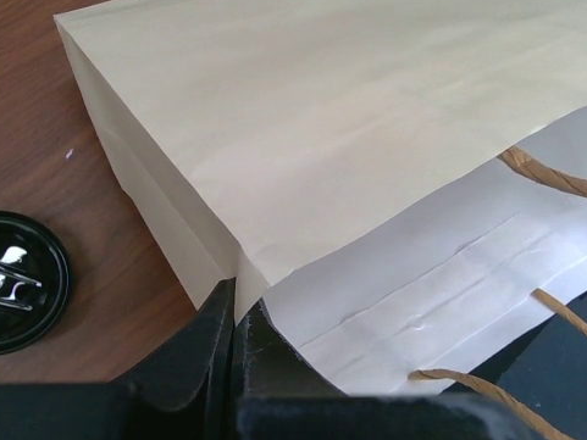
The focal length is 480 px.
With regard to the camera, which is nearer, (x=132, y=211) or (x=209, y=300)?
(x=209, y=300)

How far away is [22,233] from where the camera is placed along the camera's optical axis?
29.6 cm

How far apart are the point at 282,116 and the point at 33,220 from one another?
21.6cm

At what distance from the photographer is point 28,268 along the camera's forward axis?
0.974 feet

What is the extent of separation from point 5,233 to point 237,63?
0.646 ft

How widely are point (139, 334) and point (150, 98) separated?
8.67 inches

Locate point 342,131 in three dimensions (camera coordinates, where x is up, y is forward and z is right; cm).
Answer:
(2.9, 15.4, 1.5)

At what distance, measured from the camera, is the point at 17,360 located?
0.319m

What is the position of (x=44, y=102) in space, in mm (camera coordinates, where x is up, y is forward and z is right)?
(88, 341, -186)

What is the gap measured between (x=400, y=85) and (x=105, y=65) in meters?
0.135

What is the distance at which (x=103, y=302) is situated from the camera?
34.2 cm

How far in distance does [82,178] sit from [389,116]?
266mm

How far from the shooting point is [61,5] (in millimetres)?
353

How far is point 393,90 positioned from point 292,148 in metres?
0.049

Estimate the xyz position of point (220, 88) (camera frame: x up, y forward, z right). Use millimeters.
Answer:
(52, 185, -29)

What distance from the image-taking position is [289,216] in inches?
4.89

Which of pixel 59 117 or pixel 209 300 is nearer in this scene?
pixel 209 300

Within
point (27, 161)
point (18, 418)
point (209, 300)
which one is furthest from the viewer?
point (27, 161)

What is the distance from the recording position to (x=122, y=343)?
1.127 feet

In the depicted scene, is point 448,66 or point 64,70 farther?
point 64,70

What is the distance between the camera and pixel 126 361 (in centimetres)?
34.3

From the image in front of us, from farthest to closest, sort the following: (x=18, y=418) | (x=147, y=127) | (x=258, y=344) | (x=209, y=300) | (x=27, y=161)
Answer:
(x=27, y=161) → (x=147, y=127) → (x=209, y=300) → (x=258, y=344) → (x=18, y=418)

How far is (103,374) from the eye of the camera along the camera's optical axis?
0.337 metres
